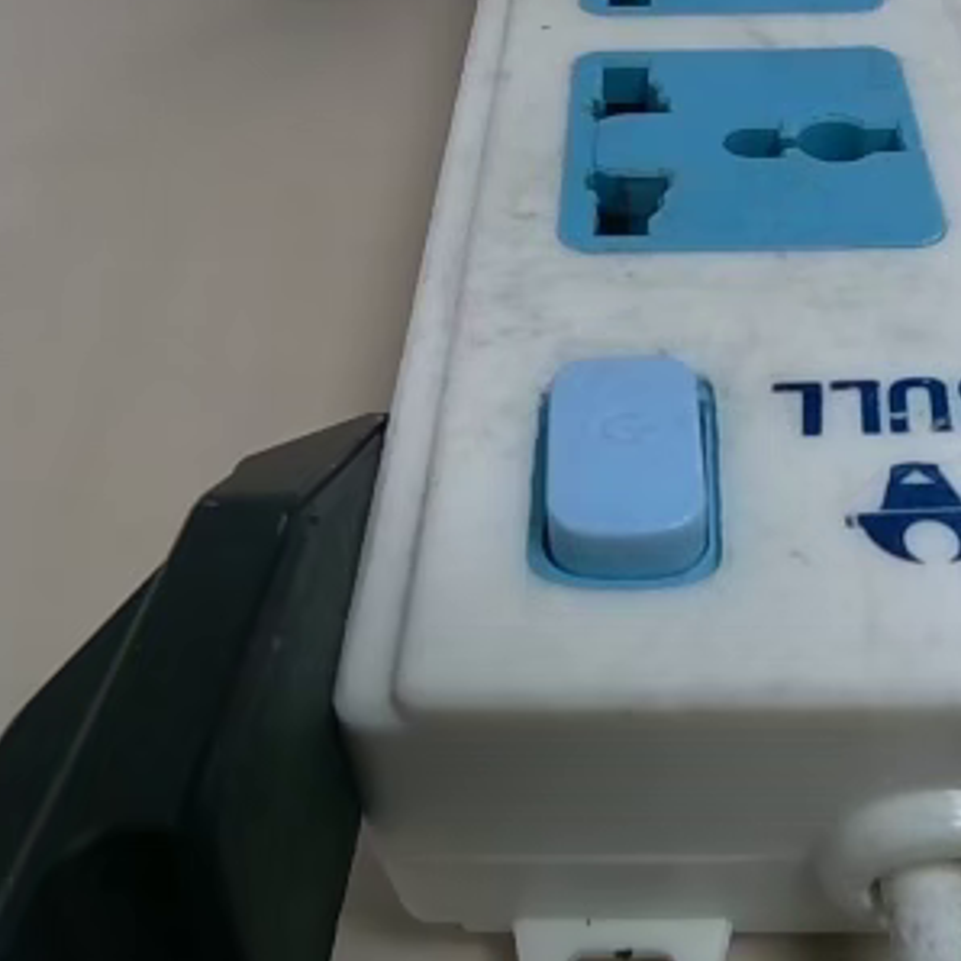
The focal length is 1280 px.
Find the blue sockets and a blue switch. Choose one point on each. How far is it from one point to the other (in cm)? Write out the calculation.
Blue sockets: at (736, 146), depth ≈ 12.0 cm
Blue switch: at (627, 469), depth ≈ 8.5 cm
Difference in the image plane ≈ 2.9 cm
Depth difference = 12.0 - 8.5 = 3.5 cm
Distance = √(difference in the image plane² + depth difference²) = √(2.9² + 3.5²) = 4.5 cm
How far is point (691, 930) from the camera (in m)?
0.091
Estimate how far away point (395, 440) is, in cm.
9.3
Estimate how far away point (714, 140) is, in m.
0.118
